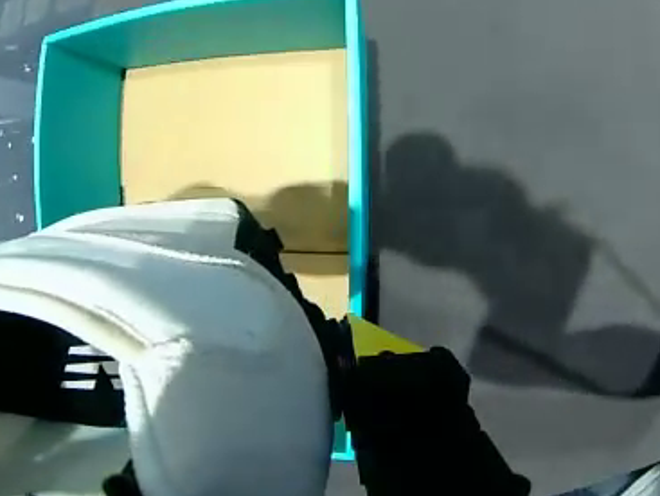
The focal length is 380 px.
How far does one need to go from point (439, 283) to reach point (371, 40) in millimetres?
259

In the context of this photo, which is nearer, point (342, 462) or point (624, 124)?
point (624, 124)

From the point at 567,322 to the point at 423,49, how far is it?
0.34 meters

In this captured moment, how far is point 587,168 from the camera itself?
33.5 centimetres

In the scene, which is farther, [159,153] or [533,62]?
[159,153]

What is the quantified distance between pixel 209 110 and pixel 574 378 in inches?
21.19

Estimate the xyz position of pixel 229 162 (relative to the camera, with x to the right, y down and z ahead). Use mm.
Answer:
(-106, -87, 382)

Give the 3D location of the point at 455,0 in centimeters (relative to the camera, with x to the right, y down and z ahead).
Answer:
(13.3, -24.9, 31.6)

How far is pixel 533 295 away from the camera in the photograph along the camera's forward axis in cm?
37.4

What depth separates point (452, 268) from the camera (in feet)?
1.25

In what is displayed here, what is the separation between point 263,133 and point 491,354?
0.35 meters

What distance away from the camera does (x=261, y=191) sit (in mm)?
384

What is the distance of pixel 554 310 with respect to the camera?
374mm

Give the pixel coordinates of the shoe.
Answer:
[146, 342]

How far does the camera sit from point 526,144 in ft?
1.12

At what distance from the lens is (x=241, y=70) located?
14.13 inches

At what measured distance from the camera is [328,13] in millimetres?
249

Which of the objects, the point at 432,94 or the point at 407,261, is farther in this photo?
the point at 407,261
